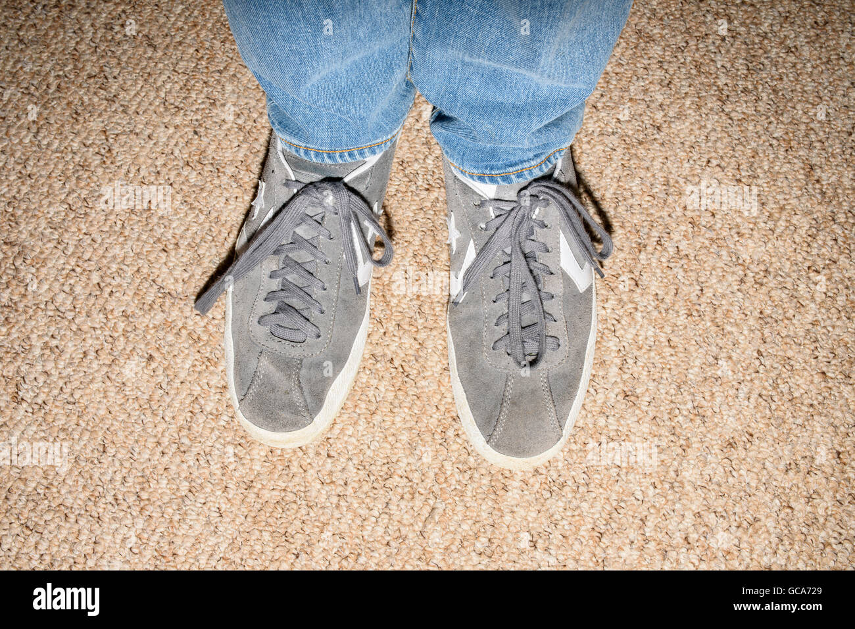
How much distance separates the camera from the grey suede sneaker near x=301, y=293? Round it. -> 56 cm
would the grey suede sneaker near x=301, y=293 be more than 30 cm across -> no
What's the distance from my viewpoint to the grey shoelace near x=298, y=244? Round it. -> 56 cm
